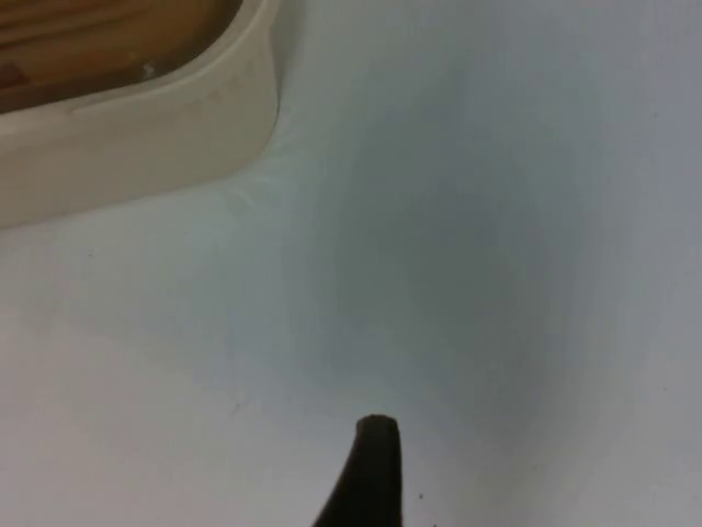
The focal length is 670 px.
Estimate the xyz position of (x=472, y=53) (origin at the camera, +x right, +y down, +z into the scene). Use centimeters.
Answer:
(8.0, -14.9, 43.8)

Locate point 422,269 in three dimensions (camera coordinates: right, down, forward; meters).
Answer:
(0.044, -0.008, 0.402)

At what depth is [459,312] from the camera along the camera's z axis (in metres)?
0.395

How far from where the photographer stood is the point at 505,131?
423 millimetres

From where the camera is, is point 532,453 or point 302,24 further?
point 302,24

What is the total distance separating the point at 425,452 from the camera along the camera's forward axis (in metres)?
0.375

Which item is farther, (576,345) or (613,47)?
(613,47)

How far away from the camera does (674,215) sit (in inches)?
15.93

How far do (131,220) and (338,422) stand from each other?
17.8 centimetres

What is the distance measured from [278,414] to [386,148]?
0.582 feet

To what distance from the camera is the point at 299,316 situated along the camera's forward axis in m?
0.397

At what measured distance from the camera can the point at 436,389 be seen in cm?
38.4

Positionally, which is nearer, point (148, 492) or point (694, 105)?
point (148, 492)

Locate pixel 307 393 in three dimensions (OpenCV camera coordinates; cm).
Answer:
(-2.4, 6.4, 38.5)

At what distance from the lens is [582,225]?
1.329 feet

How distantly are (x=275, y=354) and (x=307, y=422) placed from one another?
4.4 centimetres

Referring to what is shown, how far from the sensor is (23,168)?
1.083ft

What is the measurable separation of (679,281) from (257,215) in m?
0.254

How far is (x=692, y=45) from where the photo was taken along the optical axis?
1.423 ft

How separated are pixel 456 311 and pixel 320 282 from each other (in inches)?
3.26
